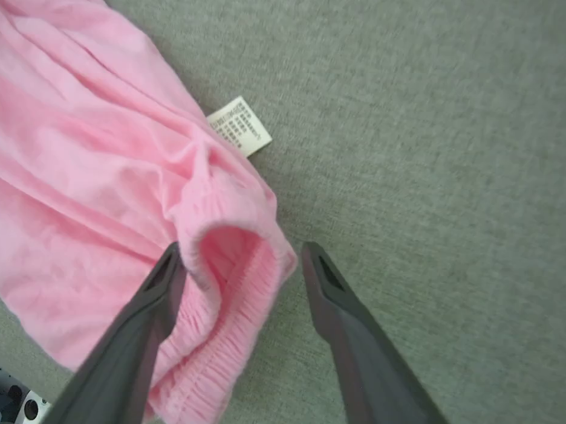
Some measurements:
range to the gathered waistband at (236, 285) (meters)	0.112
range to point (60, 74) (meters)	0.122
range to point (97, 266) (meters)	0.118
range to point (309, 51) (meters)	0.136
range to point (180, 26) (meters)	0.141
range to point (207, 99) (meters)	0.137
